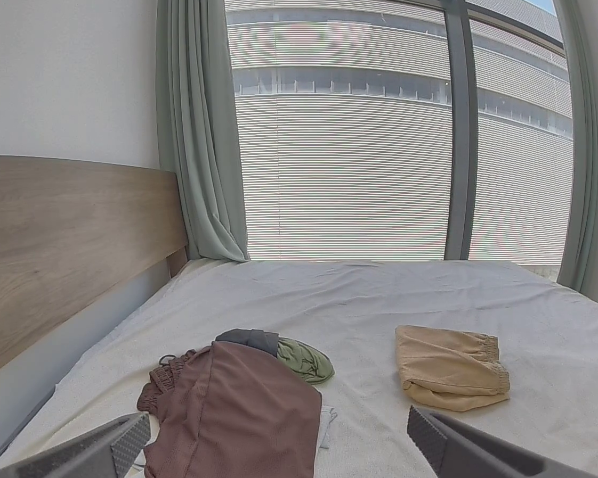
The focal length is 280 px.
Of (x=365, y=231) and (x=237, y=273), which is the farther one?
(x=365, y=231)

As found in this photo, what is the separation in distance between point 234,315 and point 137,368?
1.088 ft

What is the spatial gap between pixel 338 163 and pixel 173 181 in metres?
0.882

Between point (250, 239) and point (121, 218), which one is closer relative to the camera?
point (121, 218)

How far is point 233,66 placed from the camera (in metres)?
1.387

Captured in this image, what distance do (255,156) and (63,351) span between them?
1.247 metres

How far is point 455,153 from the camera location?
1.580 metres

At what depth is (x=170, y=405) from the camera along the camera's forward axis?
1.180ft

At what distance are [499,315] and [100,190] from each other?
52.62 inches

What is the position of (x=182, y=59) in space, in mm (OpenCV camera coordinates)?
(-548, -904, 1184)

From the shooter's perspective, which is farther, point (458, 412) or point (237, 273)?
point (237, 273)

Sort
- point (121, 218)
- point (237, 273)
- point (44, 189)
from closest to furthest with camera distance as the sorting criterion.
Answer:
point (44, 189)
point (121, 218)
point (237, 273)

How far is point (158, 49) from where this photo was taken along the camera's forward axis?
1184mm

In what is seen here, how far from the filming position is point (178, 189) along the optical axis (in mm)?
1335

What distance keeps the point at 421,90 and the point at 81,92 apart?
168.9 cm

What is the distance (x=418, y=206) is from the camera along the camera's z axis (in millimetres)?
1638

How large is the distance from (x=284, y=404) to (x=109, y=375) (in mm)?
385

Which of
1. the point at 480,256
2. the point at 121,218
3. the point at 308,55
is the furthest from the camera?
the point at 480,256

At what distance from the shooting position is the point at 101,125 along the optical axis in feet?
2.487

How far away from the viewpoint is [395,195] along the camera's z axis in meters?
1.609

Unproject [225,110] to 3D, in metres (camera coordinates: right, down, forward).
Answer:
(-0.348, -0.642, 1.288)

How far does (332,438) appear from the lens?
37.2 centimetres

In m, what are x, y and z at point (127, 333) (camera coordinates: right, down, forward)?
(-0.449, 0.240, 0.613)
